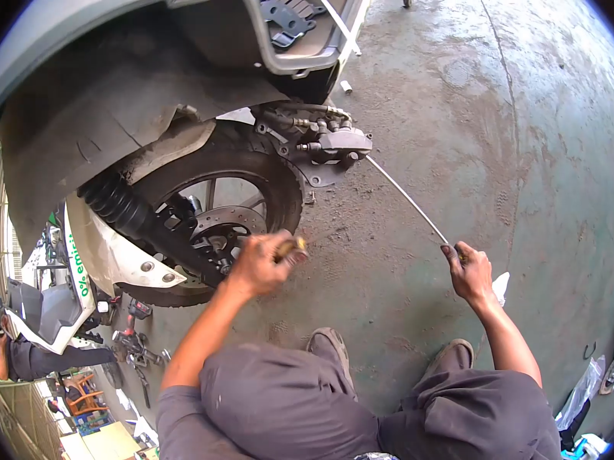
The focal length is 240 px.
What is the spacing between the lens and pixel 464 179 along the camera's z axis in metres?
0.448

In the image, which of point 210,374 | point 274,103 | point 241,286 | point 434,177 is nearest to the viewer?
point 210,374

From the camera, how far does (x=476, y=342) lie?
1.354ft

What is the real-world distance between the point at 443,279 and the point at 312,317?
339 millimetres

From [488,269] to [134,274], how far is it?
57.7 centimetres

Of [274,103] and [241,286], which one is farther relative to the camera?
[241,286]

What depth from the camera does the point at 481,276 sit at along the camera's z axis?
332mm

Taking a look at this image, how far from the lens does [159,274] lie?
0.964ft

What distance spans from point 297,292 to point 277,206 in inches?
9.67

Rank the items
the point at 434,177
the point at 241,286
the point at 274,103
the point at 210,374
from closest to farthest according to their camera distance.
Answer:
the point at 210,374 → the point at 274,103 → the point at 241,286 → the point at 434,177

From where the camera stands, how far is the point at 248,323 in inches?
26.32

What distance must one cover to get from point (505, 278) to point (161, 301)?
0.776 m

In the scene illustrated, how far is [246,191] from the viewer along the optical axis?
2.360 ft

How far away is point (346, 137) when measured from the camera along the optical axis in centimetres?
33.9

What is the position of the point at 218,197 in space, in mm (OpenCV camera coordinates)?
(-300, -113, 760)

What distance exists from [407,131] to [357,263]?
350mm

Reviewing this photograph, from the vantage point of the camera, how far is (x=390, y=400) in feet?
1.589

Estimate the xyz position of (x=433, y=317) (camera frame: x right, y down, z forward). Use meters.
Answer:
(0.293, 0.200, 0.469)

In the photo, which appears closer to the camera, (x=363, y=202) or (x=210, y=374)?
(x=210, y=374)

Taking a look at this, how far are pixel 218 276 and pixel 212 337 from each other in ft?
0.399

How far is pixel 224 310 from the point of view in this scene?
1.088 ft

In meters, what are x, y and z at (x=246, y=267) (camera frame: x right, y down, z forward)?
(-0.092, 0.056, 0.350)
